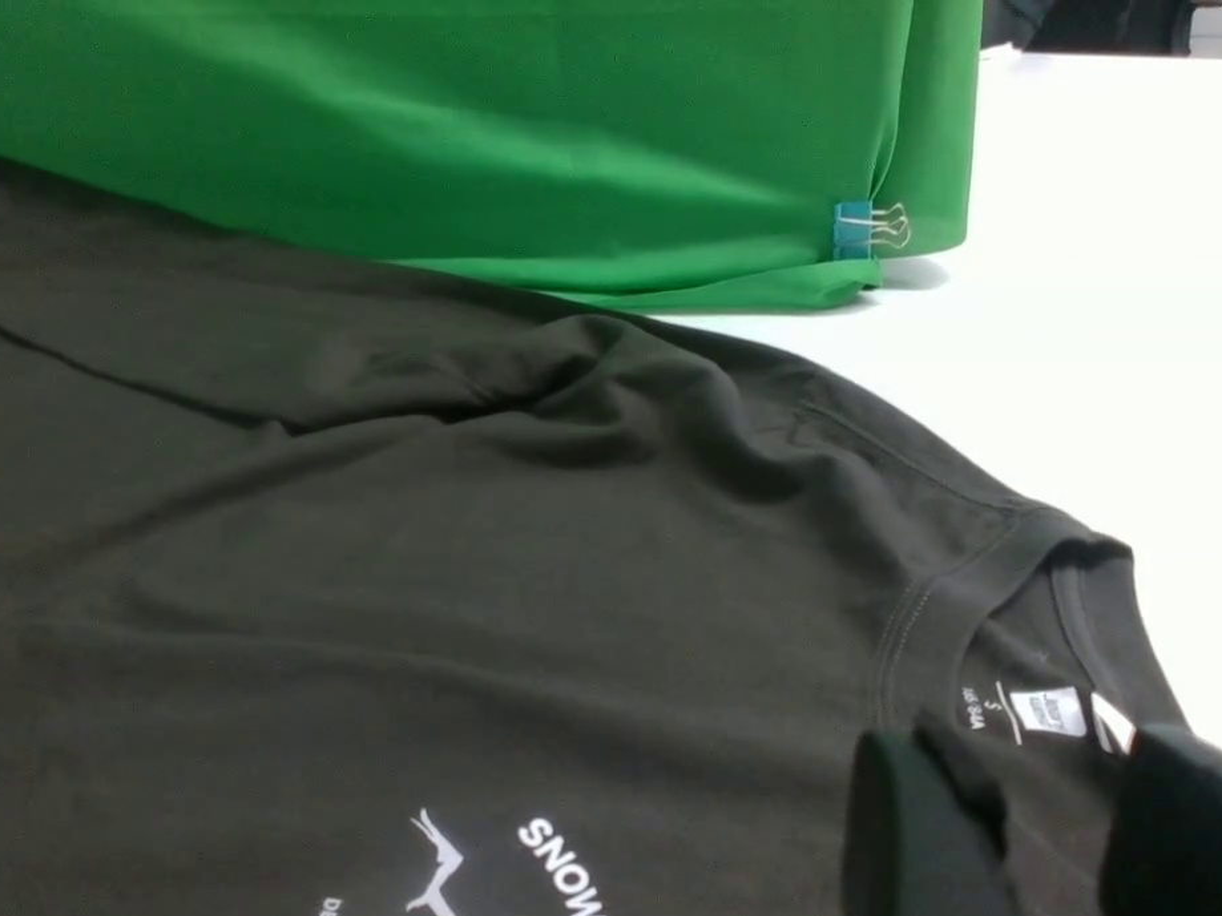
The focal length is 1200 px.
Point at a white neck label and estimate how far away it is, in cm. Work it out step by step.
Position in the image: (1048, 713)
Edge pixels: (1016, 717), (1083, 711)
Size in the image = √((1083 - 1016)² + (717 - 711)²) = 67 px
Real size ≈ 2.0 cm
Distance from the camera = focal length · real size / size in the image = 1200 · 2.0 / 67 = 35.8 cm
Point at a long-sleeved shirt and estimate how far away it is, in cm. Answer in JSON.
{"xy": [370, 531], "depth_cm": 46.0}
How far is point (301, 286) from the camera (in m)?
0.655
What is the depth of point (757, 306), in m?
0.656
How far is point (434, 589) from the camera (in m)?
0.429
